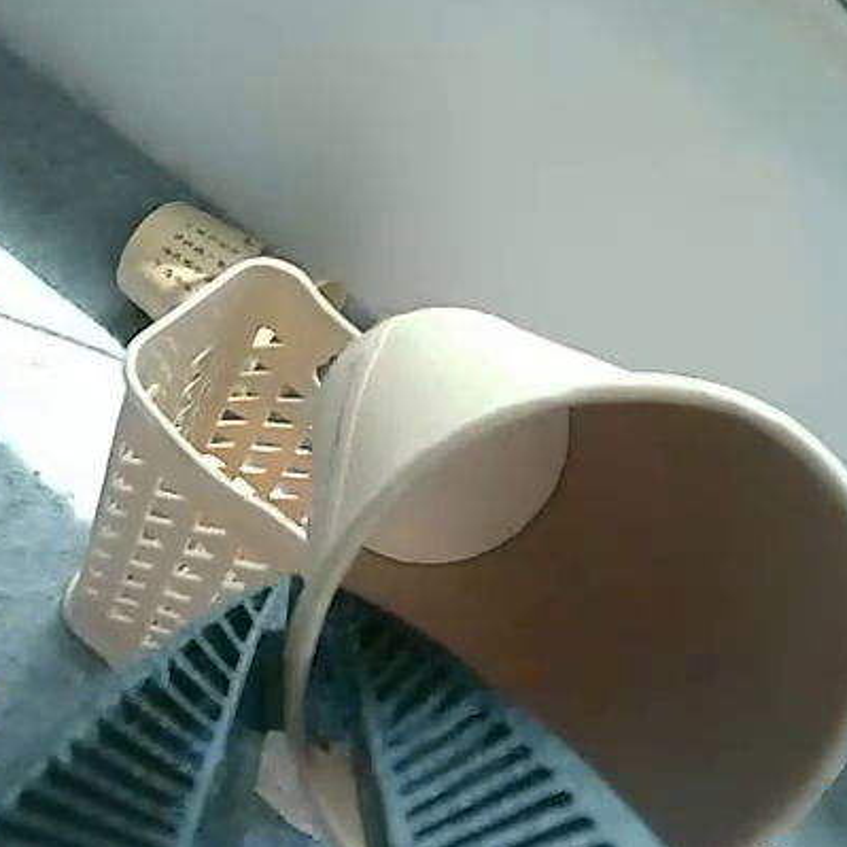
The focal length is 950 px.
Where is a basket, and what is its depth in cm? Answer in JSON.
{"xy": [179, 247], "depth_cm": 43.6}
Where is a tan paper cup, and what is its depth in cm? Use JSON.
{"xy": [701, 555], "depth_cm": 14.7}
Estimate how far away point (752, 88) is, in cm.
34.8
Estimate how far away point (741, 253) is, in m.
0.39
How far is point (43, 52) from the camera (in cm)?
53.6
